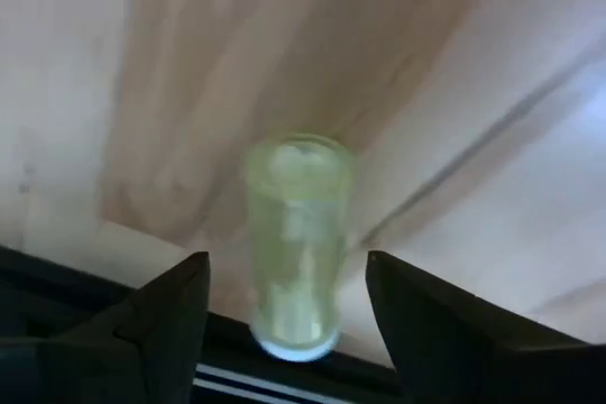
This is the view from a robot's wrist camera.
To be horizontally centred in the wrist-camera photo, does the black frame rail near (27, 326) need to move right or left?
(A) right
(B) left
A
What horizontal direction, left or right, takes the black frame rail near (27, 326) to the yellow medicine bottle near (296, 241) in this picture?
(A) left
(B) right
B
Picture-wise, does getting the yellow medicine bottle near (296, 241) to the black frame rail near (27, 326) require moving it down or up?
(A) down
(B) up
A
